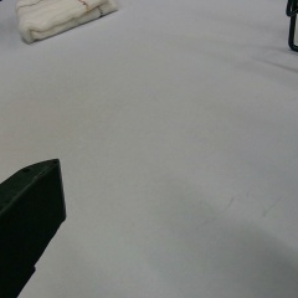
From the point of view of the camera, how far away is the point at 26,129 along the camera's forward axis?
0.804 ft

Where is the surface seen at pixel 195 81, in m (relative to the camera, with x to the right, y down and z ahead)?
(0.040, -0.058, 0.229)

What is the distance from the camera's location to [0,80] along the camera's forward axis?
0.323 meters

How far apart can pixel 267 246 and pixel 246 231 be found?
0.012m

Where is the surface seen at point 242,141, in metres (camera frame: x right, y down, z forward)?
(0.062, -0.005, 0.175)

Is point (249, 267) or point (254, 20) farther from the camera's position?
point (254, 20)

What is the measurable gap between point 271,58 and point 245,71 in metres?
0.026

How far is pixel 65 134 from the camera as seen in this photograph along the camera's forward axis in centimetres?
22.6

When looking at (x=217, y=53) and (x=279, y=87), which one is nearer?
(x=279, y=87)

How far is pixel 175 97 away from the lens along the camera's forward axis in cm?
22.1

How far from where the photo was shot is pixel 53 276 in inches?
5.90

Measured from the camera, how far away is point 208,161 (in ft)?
0.561

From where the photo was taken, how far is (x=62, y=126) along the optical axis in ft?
0.772

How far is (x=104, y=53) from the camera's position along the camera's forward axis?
301 millimetres

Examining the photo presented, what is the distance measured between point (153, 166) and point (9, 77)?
23.4 centimetres

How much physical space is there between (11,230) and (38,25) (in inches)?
14.40

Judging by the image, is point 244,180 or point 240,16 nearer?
point 244,180
